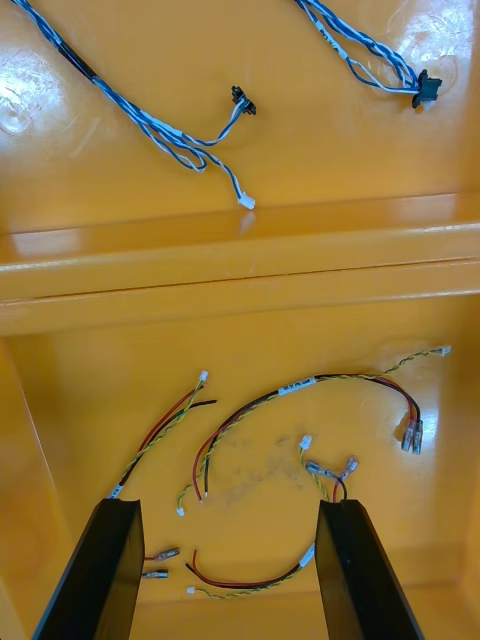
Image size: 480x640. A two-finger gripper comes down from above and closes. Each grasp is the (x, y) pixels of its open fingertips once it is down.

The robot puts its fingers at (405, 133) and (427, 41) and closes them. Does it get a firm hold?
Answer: Yes

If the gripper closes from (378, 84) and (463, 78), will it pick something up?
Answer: No

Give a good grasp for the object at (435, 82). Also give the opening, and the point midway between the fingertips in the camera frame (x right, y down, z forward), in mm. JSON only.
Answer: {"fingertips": [[395, 141], [443, 33]], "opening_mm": 47, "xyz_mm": [88, -109, 185]}

